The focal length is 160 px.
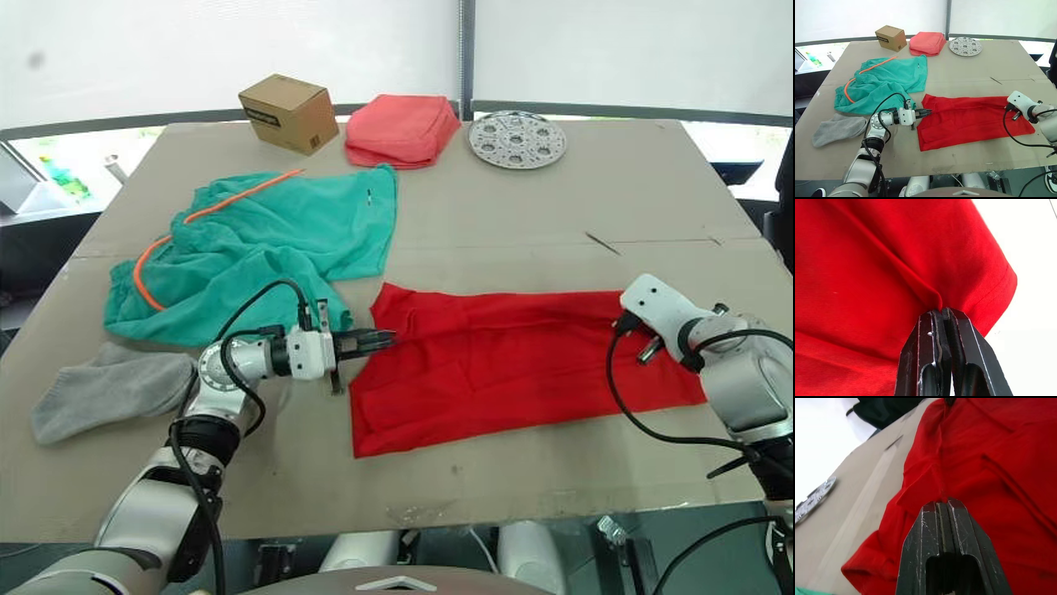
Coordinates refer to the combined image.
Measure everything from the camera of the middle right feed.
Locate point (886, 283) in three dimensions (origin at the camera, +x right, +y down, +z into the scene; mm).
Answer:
(-22, -7, 91)

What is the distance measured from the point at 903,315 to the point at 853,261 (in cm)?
4.1

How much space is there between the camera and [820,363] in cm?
8.4

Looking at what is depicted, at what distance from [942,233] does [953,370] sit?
0.230 ft

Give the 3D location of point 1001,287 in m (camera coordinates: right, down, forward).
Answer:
(0.047, -0.006, 0.099)

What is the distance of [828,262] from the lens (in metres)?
0.083

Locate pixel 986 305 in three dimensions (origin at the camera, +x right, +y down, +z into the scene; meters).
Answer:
(0.037, 0.005, 0.098)

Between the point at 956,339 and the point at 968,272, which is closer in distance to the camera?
the point at 956,339

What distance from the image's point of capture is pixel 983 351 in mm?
61

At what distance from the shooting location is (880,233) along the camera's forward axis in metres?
0.083

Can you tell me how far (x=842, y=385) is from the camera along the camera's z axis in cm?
8.9

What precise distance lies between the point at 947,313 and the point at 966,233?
0.047 metres

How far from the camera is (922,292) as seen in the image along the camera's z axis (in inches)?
3.63

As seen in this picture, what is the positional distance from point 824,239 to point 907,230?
1.68 inches

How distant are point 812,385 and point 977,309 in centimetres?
10.1

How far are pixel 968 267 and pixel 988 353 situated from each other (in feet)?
0.163

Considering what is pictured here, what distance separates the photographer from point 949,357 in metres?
0.062

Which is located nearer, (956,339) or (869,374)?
(956,339)

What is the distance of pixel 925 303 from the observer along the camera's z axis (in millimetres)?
93

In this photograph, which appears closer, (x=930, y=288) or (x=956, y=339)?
(x=956, y=339)

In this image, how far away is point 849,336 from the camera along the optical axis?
8.9 cm
